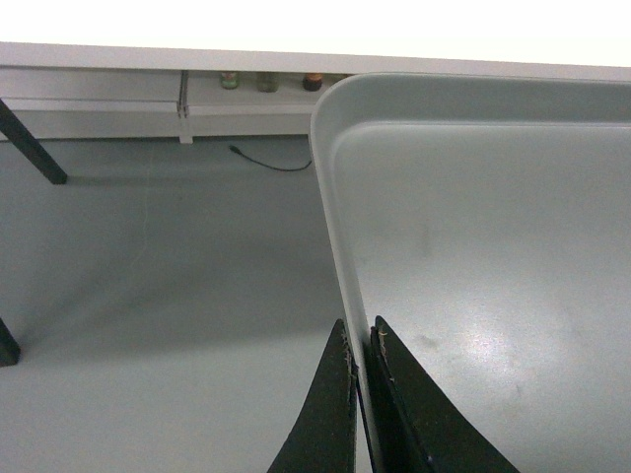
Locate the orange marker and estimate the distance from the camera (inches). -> Not in this picture.
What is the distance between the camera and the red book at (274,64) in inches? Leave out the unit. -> Not in view.
At which pixel can you see the silver tray, and how far away, in inches? -> (493,247), 5.0 inches
